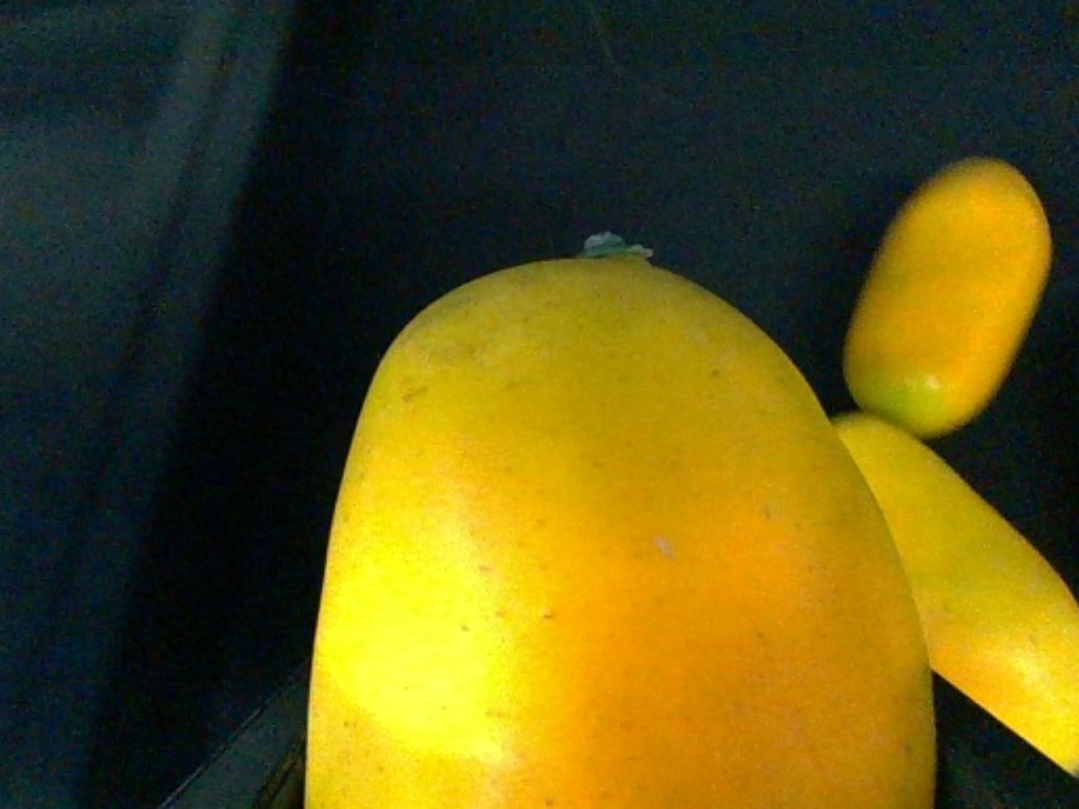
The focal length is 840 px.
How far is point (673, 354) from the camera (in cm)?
7.4
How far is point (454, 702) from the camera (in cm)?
6.5
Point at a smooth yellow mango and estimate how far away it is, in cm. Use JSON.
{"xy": [620, 628], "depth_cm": 6.4}
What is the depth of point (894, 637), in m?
0.073
